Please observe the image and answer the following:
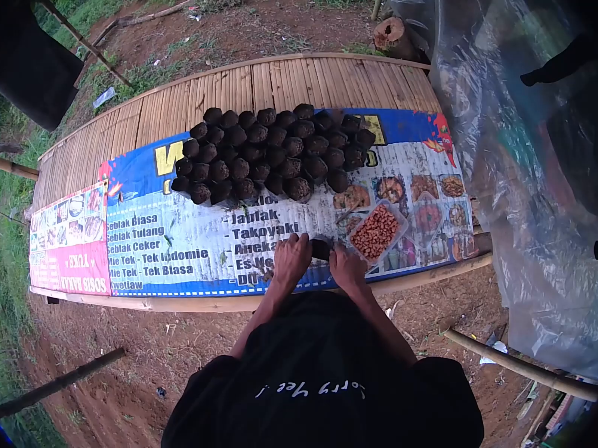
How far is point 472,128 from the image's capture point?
74.1 centimetres

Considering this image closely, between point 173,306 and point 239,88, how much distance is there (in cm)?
79.5

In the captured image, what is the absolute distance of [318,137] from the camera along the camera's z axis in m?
0.618

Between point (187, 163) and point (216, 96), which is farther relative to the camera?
point (216, 96)

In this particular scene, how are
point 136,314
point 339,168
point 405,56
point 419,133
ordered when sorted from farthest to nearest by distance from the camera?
point 136,314 → point 405,56 → point 419,133 → point 339,168

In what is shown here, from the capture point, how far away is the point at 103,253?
2.116 feet

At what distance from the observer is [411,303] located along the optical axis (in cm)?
139.8

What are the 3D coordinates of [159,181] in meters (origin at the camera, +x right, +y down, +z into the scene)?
(-0.482, -0.149, 0.681)

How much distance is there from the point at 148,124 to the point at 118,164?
201 mm

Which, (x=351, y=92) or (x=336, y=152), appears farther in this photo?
(x=351, y=92)

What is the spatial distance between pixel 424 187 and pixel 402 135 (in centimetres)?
19.3

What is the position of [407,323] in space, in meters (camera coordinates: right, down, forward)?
(0.773, 0.698, 1.380)

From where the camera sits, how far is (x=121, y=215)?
66.2cm

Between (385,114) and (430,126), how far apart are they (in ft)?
0.623

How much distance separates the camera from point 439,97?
750 millimetres

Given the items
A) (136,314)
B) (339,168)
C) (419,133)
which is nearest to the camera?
(339,168)

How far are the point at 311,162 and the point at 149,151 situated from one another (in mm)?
600

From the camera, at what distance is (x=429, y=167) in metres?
0.683

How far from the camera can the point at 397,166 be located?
67.6cm

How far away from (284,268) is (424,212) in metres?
0.488

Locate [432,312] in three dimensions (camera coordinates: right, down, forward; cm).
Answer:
(97.9, 63.8, 137.8)

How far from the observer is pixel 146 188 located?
0.676 meters
